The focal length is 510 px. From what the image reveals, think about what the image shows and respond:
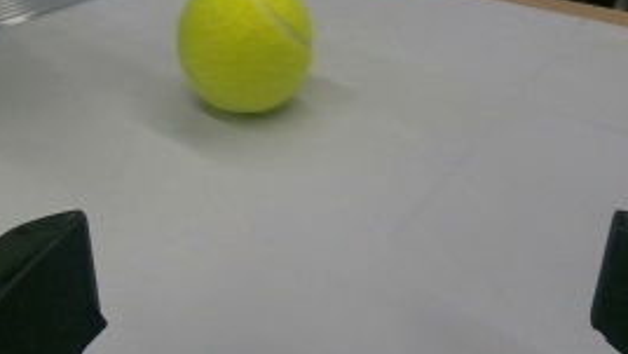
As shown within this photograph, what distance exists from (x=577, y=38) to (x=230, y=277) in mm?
292

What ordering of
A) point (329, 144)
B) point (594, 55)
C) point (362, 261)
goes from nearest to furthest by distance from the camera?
1. point (362, 261)
2. point (329, 144)
3. point (594, 55)

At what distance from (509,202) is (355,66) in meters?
0.136

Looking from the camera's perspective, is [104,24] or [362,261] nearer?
[362,261]

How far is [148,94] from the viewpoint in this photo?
27.9 centimetres

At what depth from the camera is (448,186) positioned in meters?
0.216

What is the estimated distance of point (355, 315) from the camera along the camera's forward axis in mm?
162

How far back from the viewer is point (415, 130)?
252 millimetres

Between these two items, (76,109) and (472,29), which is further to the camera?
(472,29)

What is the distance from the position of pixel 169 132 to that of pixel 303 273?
4.44 inches

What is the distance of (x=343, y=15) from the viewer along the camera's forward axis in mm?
378

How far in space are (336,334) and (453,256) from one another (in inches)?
2.17

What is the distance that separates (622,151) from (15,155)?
0.280 meters

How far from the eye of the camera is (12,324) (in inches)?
2.52

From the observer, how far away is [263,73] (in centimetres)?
23.0

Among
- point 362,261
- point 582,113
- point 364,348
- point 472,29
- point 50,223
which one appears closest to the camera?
point 50,223

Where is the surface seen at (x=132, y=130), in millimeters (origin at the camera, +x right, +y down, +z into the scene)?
(-89, -23, 250)

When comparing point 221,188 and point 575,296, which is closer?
point 575,296

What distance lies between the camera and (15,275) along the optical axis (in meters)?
0.066

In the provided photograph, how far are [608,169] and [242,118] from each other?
0.560 ft

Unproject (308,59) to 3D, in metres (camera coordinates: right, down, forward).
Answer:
(-0.003, -0.055, 0.244)

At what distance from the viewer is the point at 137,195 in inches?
8.24

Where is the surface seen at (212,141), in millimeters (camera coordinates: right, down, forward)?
(-48, -16, 242)
